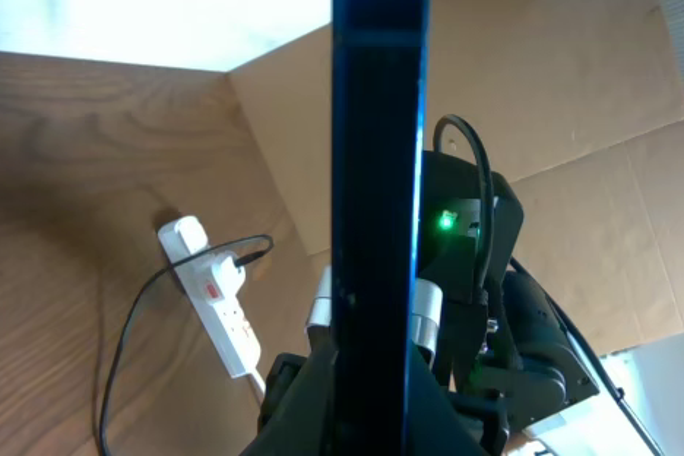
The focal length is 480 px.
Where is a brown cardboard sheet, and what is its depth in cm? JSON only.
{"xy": [623, 249], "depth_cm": 90.8}
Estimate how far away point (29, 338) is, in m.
0.357
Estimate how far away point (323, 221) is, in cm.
101.0
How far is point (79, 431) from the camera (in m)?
0.367
